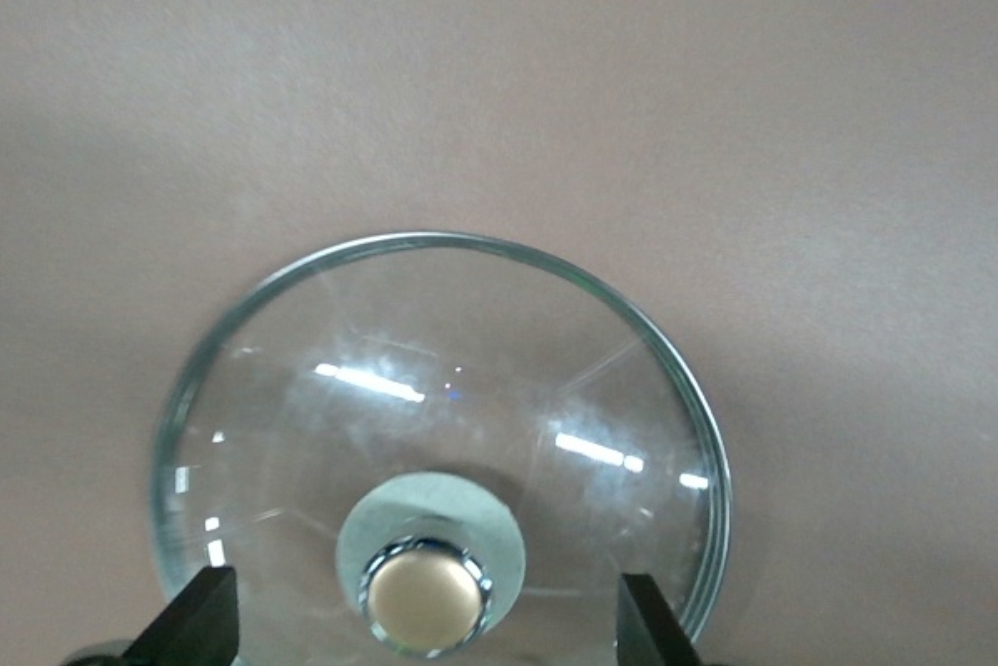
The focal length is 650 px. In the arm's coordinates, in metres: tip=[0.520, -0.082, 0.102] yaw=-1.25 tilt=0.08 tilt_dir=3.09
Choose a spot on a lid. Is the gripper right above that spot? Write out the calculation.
Lid: pixel (433, 438)
Spot straight below the gripper: (445, 508)
Offset right in the picture ≈ -0.007 m
Offset up in the picture ≈ 0.015 m
Picture right, in the arm's axes = (cos(yaw), sin(yaw)) = (cos(-1.25), sin(-1.25)) = (0.315, -0.949)
Picture up, in the arm's axes = (-sin(yaw), cos(yaw)) = (0.949, 0.315)
Move = offset right * picture right + offset up * picture up = -0.007 * (0.315, -0.949) + 0.015 * (0.949, 0.315) = (0.012, 0.011) m
New position = tip + move = (0.520, -0.082) + (0.012, 0.011) = (0.532, -0.071) m
Distance to move = sqrt(0.012^2 + 0.011^2) = 0.016 m
Lined up (within 0.02 m)? 0.016 < 0.02, so yes
